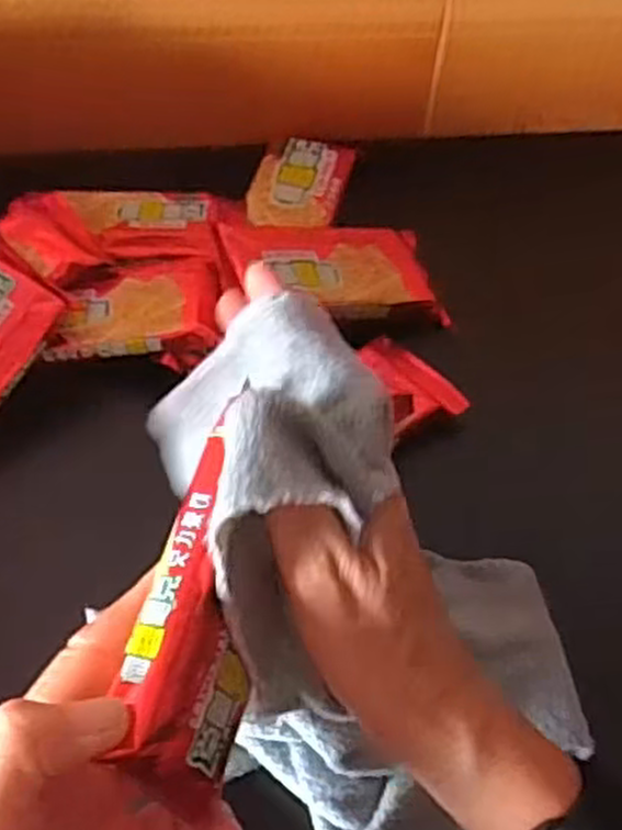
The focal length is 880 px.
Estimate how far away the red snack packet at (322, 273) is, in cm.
43.8
